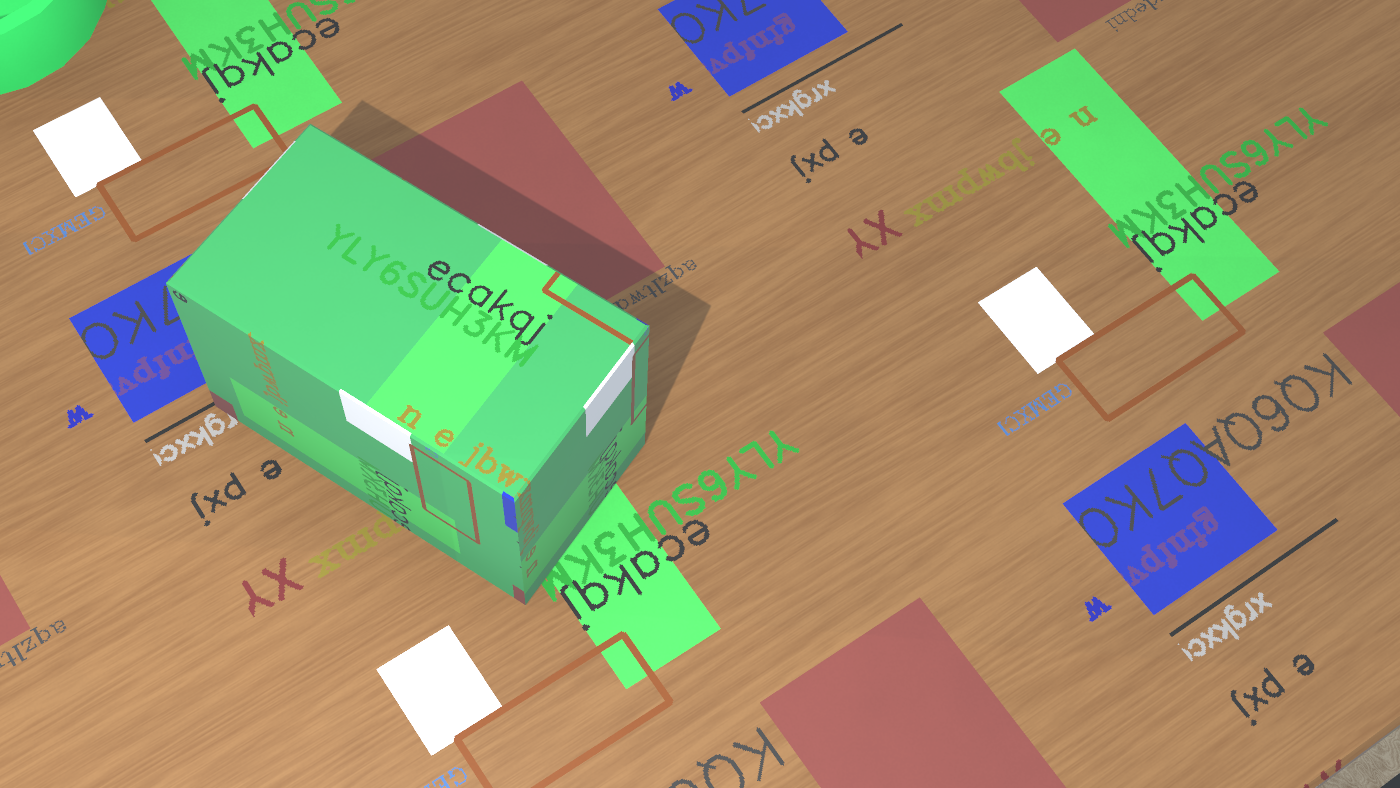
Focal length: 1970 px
The camera sees the box at pixel (417, 359) at a depth of 54 cm.
From the camera's viewpoint, the farther of the spot at (657, 147) and the spot at (557, 390) is the spot at (657, 147).
The spot at (496, 582) lies at roughly 59 cm from the camera.
In this image, the depth of the spot at (486, 781) is roughly 57 cm.
The distance separating the box at pixel (417, 359) and the spot at (1243, 761) is roughly 27 cm.
The camera is separated from the spot at (1222, 80) by 69 cm.
